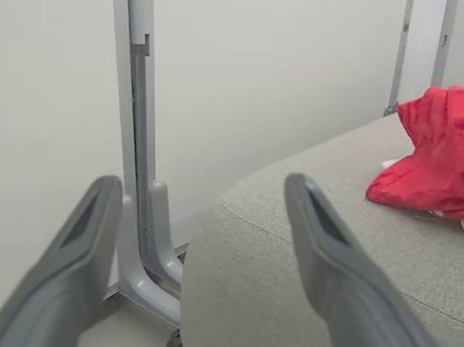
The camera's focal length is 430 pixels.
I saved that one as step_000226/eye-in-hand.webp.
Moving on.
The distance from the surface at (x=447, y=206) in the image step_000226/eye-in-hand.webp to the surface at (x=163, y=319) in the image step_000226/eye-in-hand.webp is 49.8 cm.
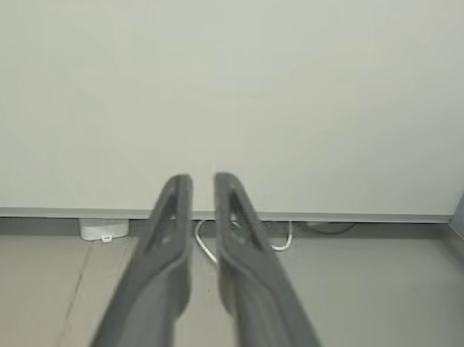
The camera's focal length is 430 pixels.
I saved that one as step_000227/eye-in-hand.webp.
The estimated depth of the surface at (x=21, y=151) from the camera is 70.4 cm.
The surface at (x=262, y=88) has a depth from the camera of 69.4 cm.
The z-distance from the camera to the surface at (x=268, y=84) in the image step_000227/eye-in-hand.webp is 69.2 cm.
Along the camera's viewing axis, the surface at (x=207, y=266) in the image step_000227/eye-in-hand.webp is 75.6 cm out.
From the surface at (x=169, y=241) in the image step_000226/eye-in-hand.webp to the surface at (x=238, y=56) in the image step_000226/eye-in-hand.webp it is 38.6 cm.
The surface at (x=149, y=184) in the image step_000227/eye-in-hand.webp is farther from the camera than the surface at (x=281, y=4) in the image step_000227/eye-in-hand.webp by 13.8 cm.
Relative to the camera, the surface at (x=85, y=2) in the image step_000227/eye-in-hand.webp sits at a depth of 59.2 cm.
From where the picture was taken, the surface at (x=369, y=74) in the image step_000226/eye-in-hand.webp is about 134.0 cm away.
